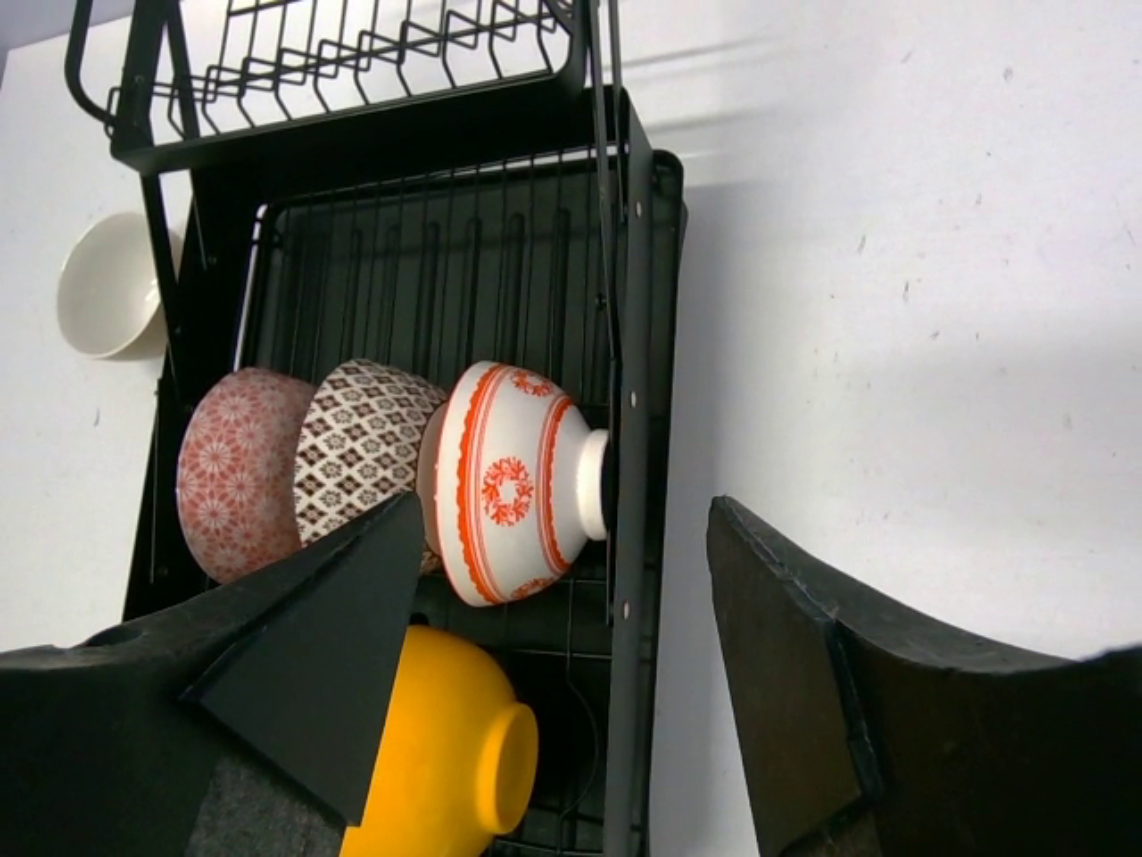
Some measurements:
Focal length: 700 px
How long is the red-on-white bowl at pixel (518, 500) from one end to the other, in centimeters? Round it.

10 cm.

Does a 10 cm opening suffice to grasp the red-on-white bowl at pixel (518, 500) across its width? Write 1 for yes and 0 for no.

1

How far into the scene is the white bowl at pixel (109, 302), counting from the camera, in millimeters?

544 mm.

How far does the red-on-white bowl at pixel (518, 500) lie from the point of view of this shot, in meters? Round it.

0.28 m.

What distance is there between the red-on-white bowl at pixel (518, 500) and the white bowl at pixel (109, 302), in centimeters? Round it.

45 cm.

